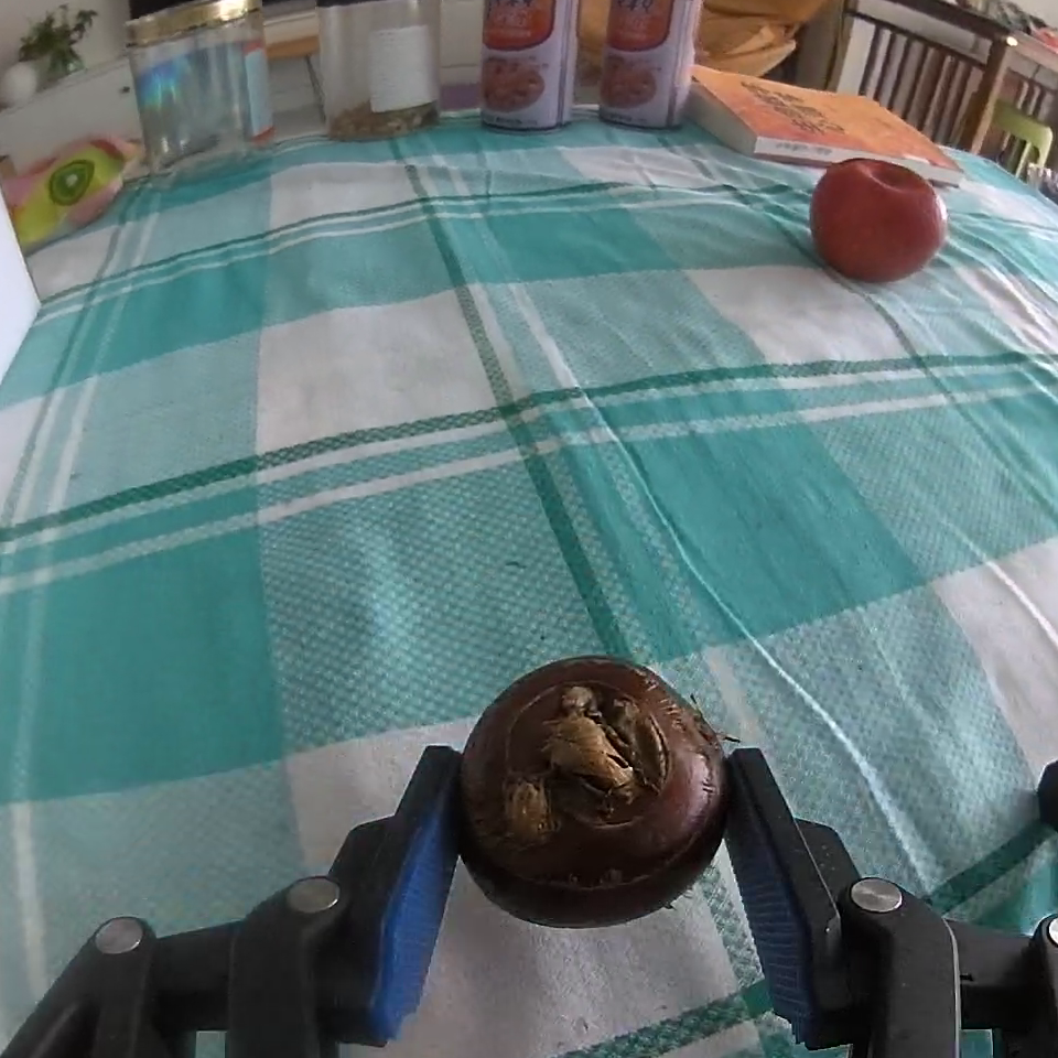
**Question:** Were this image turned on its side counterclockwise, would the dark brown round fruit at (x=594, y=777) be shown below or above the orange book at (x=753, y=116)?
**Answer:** below

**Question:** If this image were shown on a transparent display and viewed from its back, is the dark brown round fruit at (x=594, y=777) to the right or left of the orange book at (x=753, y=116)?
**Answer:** right

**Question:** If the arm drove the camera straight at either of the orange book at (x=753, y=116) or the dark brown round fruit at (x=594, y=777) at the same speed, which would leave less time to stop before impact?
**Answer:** the dark brown round fruit

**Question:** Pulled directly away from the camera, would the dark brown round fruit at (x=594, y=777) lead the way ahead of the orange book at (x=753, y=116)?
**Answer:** no

